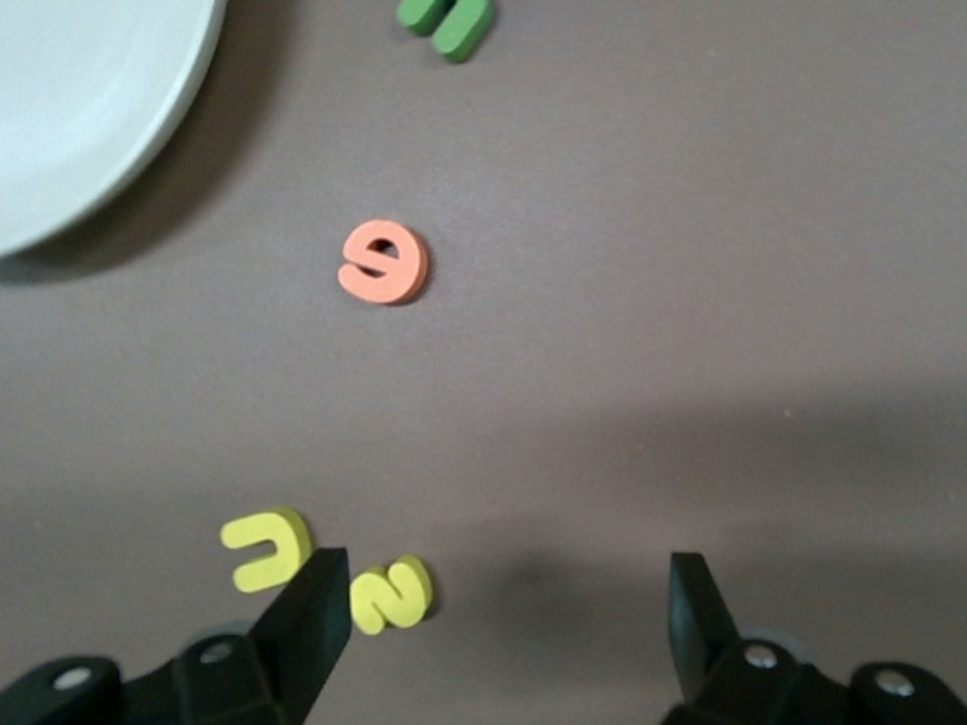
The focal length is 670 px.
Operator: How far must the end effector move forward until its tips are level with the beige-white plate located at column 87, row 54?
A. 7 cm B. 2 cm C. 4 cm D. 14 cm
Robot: A
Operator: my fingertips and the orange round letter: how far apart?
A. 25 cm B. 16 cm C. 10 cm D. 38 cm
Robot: C
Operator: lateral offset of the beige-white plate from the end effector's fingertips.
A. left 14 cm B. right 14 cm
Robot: A
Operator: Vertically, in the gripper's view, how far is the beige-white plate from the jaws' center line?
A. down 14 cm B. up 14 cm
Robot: B
